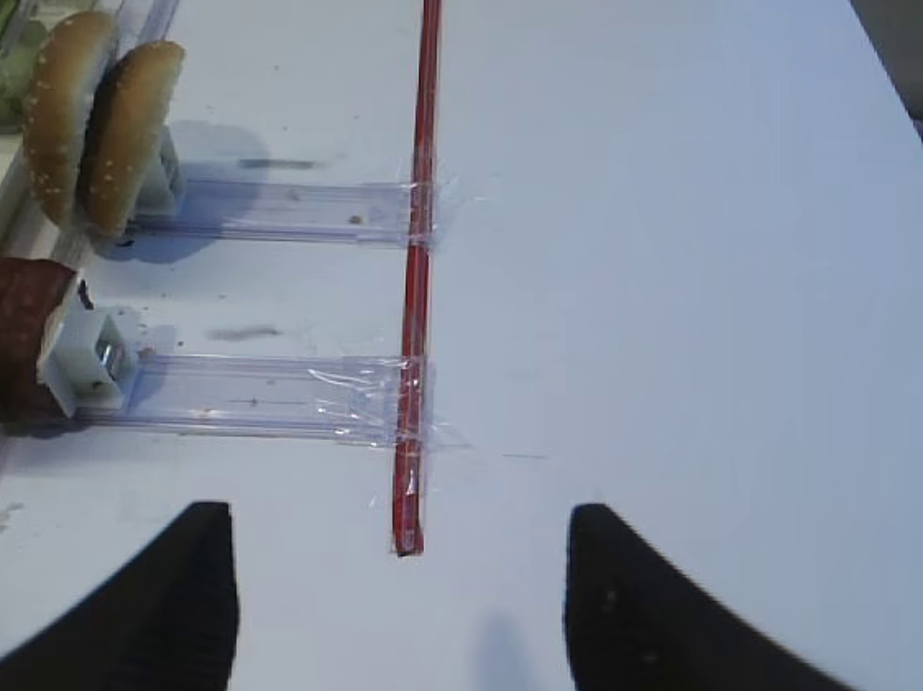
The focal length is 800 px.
If I'm looking through this camera, how far away is the red rod? Measure in inches.
12.4 inches.
